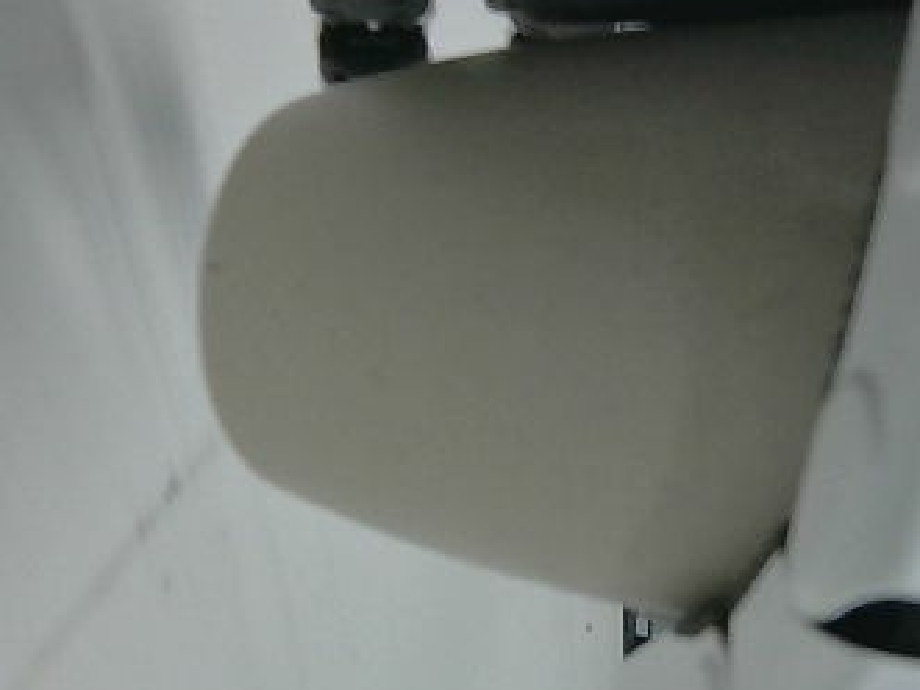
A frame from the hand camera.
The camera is 17.8 centimetres above the table.
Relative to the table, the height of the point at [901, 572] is 18.0 centimetres.
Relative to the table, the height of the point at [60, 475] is 0.0 centimetres.
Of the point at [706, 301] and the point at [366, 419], the point at [706, 301] is higher.
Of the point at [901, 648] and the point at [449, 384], the point at [449, 384] is lower.
